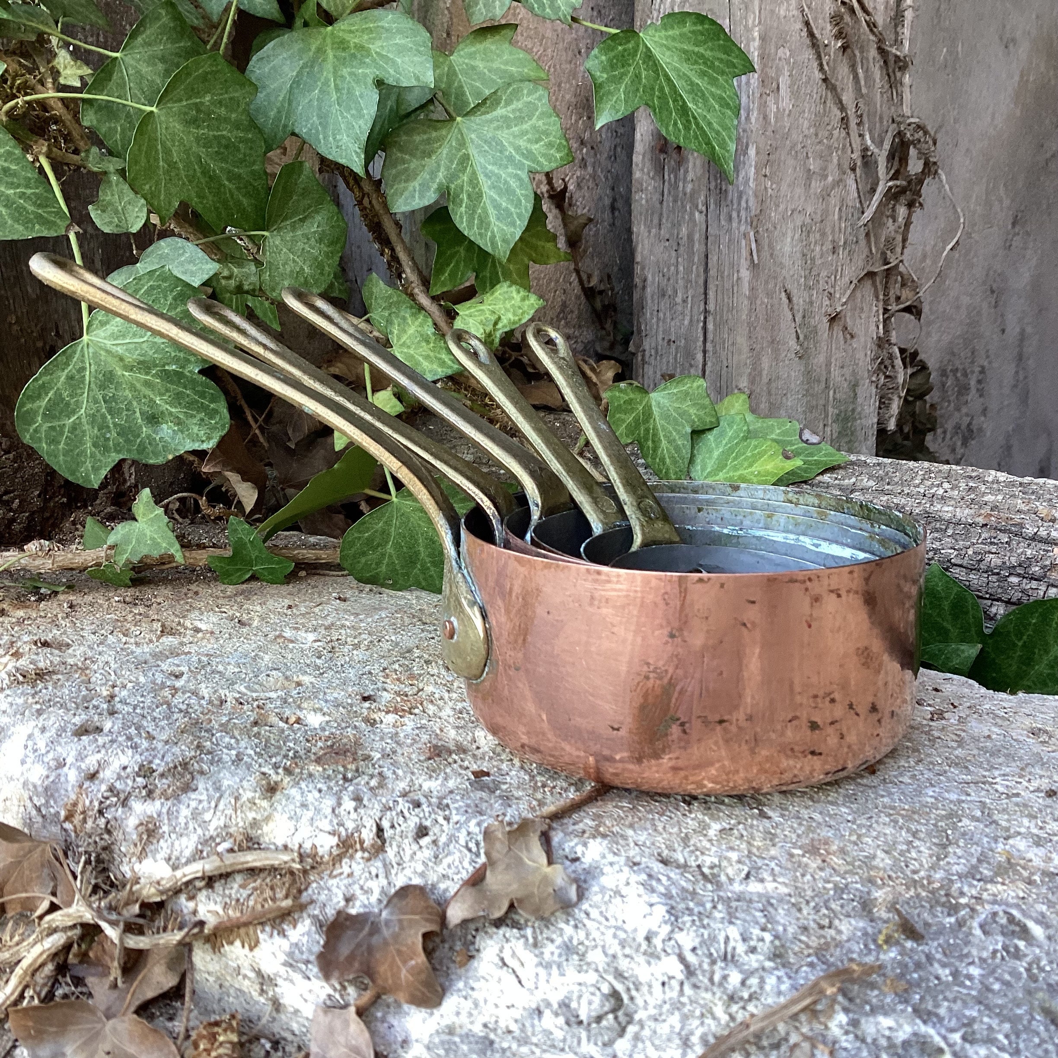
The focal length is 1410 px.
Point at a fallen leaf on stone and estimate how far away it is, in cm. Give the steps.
Location: (514, 877)
Edges: (445, 914), (548, 859)
Size in pixels = sqrt((548 - 445)**2 + (914 - 859)**2) = 117 px
Physical size ~ 3.0 cm
Distance = focal length * physical size / size in pixels = 1410 * 3.0 / 117 = 36.2 cm
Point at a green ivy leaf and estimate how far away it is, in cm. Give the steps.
Location: (123, 393)
Edges: (38, 450), (197, 325)
Size in pixels = sqrt((197 - 38)**2 + (450 - 325)**2) = 202 px
Physical size ~ 7.4 cm
Distance = focal length * physical size / size in pixels = 1410 * 7.4 / 202 = 51.7 cm
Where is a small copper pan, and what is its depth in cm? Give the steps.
Location: (646, 635)
Edges: (31, 267), (894, 743)
Size in pixels = sqrt((894 - 31)**2 + (743 - 267)**2) = 986 px
Physical size ~ 26.4 cm
Distance = focal length * physical size / size in pixels = 1410 * 26.4 / 986 = 37.8 cm
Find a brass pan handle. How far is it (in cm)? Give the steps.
Location: (360, 431)
Edges: (39, 253), (487, 627)
Size in pixels = sqrt((487 - 39)**2 + (627 - 253)**2) = 584 px
Physical size ~ 18.0 cm
Distance = focal length * physical size / size in pixels = 1410 * 18.0 / 584 = 43.5 cm
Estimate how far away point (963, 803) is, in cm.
39.2
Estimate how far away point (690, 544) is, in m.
0.459
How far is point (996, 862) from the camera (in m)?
0.369
